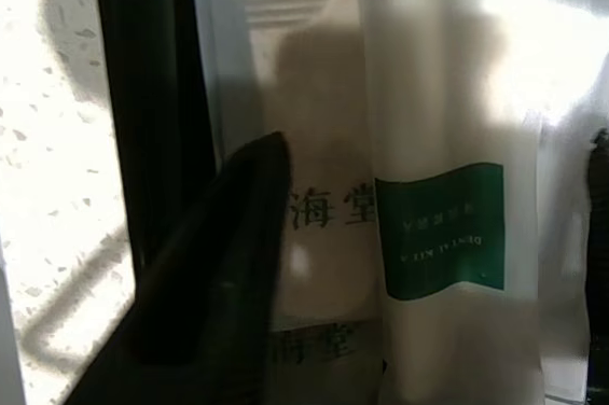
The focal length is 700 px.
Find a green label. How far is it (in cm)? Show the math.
Pixel: (442, 231)
Endpoints: (380, 239), (503, 224)
Apparent size = √((503 - 380)² + (239 - 224)²) = 124 px
Actual size ≈ 1.6 cm
Depth = focal length · actual size / apparent size = 700 · 1.6 / 124 = 9.0 cm
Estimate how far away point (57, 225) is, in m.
0.193
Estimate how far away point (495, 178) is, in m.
0.090
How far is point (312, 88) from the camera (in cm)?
9.5
